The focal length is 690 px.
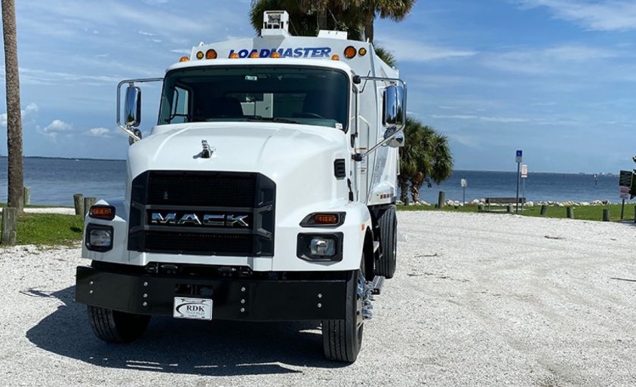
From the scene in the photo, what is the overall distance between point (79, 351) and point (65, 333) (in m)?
0.71

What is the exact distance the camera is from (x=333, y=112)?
21.7 feet

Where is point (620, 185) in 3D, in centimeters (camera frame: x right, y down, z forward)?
(1033, -29, 2392)

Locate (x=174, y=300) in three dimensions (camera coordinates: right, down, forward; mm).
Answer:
(-1108, 827, 5275)

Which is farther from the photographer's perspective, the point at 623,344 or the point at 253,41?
the point at 253,41

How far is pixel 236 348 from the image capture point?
20.7 feet

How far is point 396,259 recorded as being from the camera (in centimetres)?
1203

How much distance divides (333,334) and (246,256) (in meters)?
1.00

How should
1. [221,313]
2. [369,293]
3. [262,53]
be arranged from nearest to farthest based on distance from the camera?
1. [221,313]
2. [369,293]
3. [262,53]

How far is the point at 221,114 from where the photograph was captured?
672 cm

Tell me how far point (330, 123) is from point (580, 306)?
4.35m

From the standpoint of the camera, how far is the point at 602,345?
6.73 metres

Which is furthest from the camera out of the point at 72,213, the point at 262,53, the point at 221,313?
the point at 72,213

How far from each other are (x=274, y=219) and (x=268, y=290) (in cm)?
54

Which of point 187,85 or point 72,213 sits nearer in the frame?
point 187,85

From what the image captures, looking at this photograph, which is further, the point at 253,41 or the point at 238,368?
the point at 253,41

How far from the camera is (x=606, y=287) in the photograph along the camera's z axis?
10.2 meters

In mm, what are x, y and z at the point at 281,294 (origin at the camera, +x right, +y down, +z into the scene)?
(-280, 761, 5174)

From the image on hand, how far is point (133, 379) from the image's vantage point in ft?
17.3

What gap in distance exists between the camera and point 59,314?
7471 millimetres

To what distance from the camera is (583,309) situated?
8.51m

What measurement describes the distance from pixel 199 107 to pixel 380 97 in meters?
2.19

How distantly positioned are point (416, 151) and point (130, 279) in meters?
30.4
